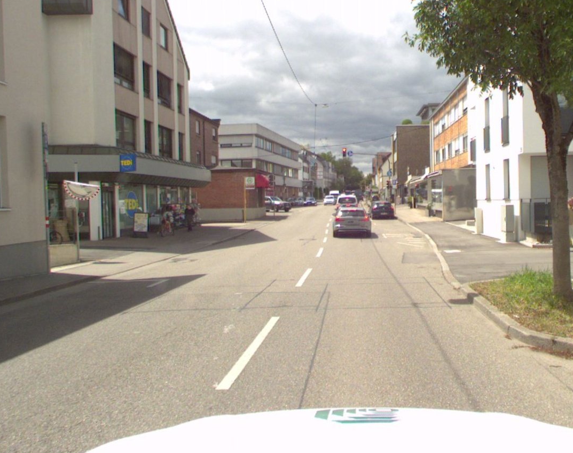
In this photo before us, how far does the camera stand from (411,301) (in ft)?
27.5

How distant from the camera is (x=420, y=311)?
7543 mm

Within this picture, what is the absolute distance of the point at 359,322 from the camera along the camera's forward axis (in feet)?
23.1

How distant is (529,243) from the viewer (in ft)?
55.5

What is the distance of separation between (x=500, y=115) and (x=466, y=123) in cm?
1804

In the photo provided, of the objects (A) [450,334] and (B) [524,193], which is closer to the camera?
(A) [450,334]

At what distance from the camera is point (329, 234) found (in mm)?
27477

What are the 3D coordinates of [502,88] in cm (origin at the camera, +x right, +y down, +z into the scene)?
(305, -193, 700)

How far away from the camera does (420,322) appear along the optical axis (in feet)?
22.5

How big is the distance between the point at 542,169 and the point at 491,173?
145 inches

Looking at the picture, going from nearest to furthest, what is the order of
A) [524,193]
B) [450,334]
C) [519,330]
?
1. [519,330]
2. [450,334]
3. [524,193]

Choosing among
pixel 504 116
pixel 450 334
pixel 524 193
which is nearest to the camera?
pixel 450 334

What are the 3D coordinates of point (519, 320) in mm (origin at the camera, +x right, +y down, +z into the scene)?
(2892, 1156, 6181)

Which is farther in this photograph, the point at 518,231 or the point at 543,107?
the point at 518,231

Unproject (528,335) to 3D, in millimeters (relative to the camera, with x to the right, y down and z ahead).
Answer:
(2699, 1207, 5555)

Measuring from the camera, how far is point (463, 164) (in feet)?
126

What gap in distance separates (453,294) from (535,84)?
3792 millimetres

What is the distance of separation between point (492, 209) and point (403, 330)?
1739 cm

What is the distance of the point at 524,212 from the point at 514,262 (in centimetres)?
560

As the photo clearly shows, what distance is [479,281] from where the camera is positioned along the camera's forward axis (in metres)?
9.39

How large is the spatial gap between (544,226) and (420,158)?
180 ft

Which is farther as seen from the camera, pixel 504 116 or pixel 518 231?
pixel 504 116

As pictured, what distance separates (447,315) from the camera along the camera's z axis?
23.4 ft
